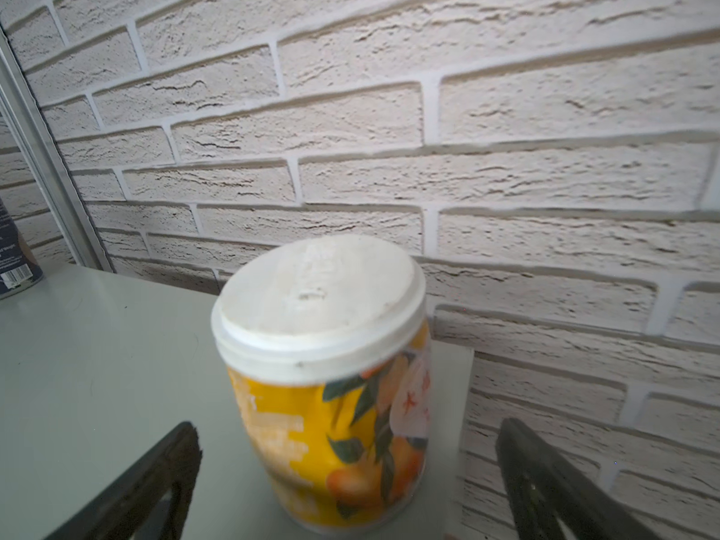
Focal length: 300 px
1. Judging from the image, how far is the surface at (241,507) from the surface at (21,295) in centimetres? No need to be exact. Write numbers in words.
thirty-six centimetres
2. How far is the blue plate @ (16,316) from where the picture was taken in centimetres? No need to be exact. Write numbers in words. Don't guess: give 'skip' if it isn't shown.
skip
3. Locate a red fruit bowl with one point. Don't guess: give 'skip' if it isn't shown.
skip
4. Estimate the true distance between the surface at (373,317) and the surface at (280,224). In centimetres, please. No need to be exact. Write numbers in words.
thirty centimetres
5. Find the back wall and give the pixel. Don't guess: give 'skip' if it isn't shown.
(541,289)
